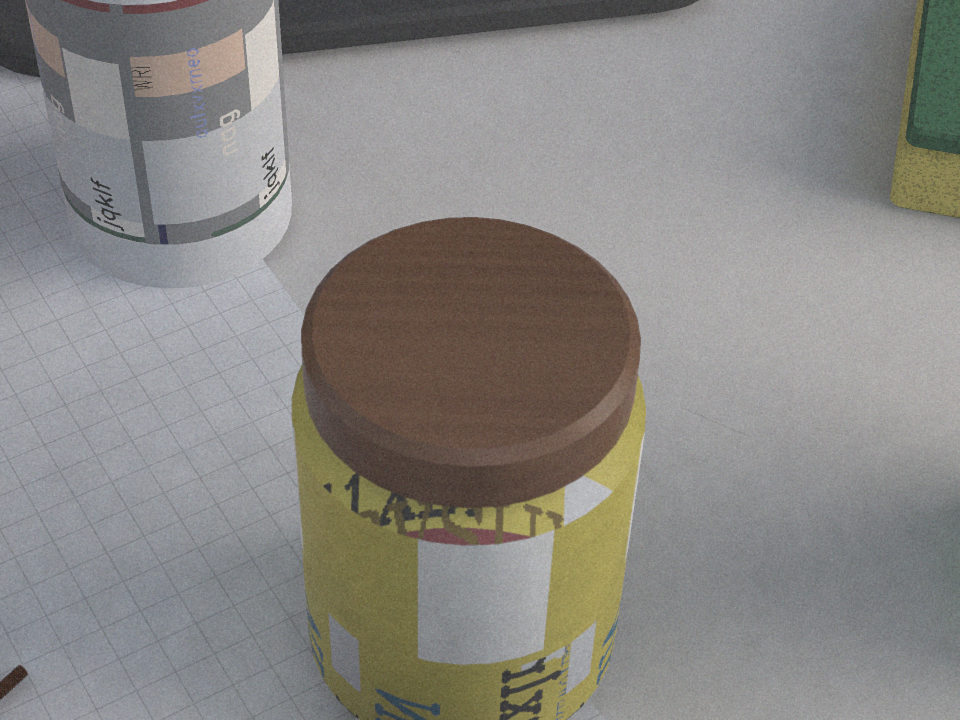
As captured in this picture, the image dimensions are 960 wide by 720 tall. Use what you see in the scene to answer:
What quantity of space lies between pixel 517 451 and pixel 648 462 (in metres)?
0.127

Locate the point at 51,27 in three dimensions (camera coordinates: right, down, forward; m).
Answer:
(-0.094, -0.073, 0.398)

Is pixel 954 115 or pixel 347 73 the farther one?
pixel 347 73

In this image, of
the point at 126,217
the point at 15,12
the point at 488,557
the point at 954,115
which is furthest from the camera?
the point at 15,12

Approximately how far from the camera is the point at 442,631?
325 millimetres

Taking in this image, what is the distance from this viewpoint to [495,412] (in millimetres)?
299

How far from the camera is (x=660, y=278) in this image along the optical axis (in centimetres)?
45.8

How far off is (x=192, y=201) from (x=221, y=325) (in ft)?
0.104

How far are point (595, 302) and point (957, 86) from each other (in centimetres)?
19.3

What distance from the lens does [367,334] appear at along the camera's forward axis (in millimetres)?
310

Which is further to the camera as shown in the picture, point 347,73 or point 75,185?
point 347,73

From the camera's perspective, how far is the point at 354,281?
31.9 cm

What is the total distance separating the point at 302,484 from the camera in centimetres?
32.6

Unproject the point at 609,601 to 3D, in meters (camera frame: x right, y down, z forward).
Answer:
(0.025, 0.046, 0.345)

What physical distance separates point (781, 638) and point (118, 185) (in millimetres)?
183

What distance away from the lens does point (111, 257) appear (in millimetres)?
445

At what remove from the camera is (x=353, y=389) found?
302 mm

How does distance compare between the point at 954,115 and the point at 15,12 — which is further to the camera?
the point at 15,12

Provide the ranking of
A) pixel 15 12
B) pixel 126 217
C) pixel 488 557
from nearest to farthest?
pixel 488 557
pixel 126 217
pixel 15 12

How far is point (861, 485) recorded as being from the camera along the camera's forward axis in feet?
1.361

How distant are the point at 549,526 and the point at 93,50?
0.161m

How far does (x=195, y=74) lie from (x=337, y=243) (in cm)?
7.5

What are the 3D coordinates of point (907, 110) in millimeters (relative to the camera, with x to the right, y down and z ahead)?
(112, -65, 476)
